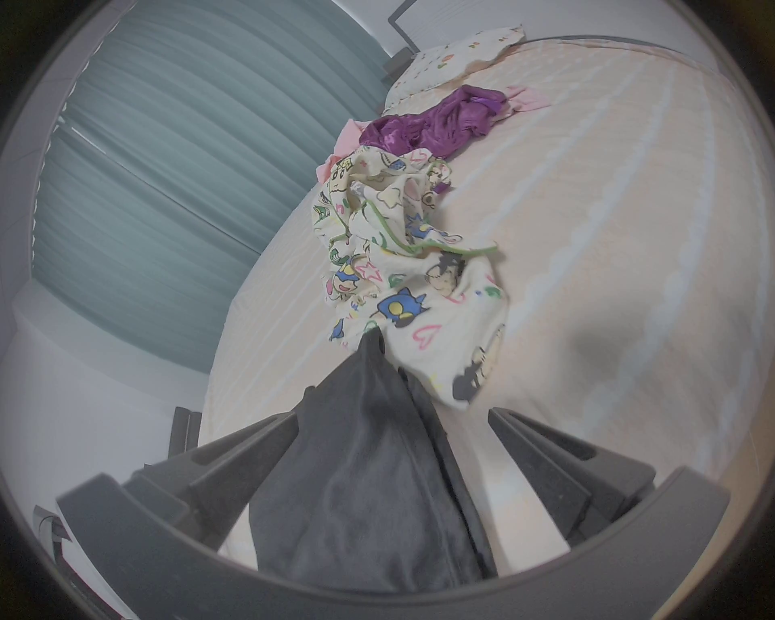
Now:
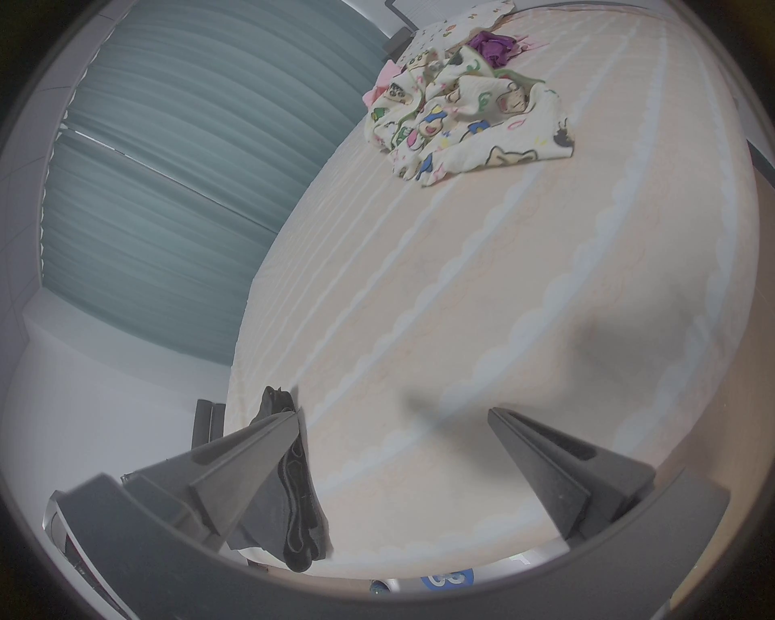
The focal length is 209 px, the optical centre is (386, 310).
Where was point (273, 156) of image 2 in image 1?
[260, 177]
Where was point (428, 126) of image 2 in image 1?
[341, 284]
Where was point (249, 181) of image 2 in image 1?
[235, 200]
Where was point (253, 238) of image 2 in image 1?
[236, 257]
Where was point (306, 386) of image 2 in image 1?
hidden
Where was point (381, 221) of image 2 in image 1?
[309, 354]
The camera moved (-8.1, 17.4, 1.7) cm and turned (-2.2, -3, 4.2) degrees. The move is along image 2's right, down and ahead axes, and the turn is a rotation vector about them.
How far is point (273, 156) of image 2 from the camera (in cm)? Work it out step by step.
Same point in image 1: (260, 177)
Lens distortion: too large to triangulate
Depth ~ 111.7 cm
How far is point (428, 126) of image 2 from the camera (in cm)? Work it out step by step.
Same point in image 1: (341, 284)
Lens distortion: too large to triangulate
Depth ~ 18.3 cm
